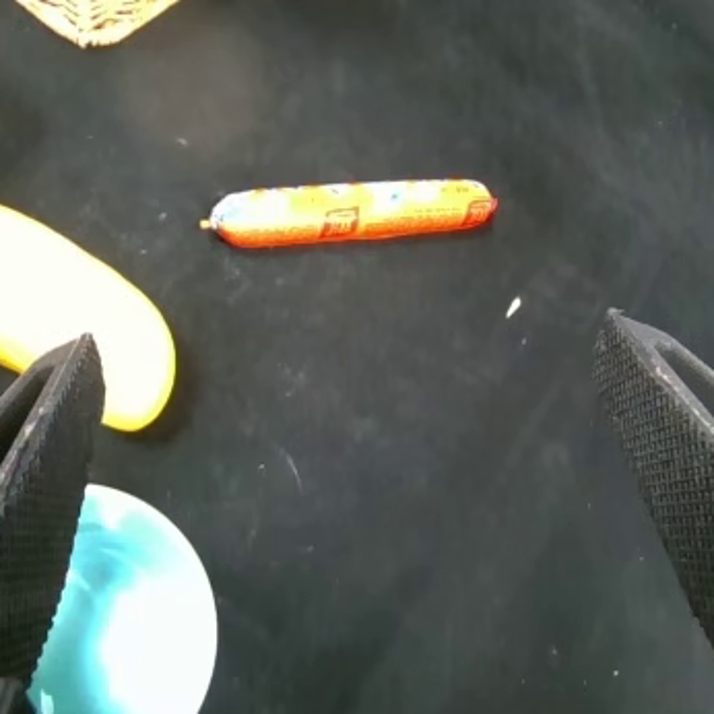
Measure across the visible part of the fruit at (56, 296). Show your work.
Physical span ≈ 5.6 cm
Opposite edges: (15, 370), (83, 249)
Span in the image = √((83 - 15)² + (370 - 249)²) = 139 px
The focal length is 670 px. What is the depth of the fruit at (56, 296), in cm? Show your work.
Distance from the camera = focal length × physical span / span in the image = 670 × 5.6 / 139 = 27.0 cm
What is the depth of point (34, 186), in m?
0.324
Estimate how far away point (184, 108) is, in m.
0.370
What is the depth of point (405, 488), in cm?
31.4
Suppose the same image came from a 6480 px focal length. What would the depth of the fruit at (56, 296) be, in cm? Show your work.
Distance from the camera = focal length × physical span / span in the image = 6480 × 5.6 / 139 = 261.1 cm
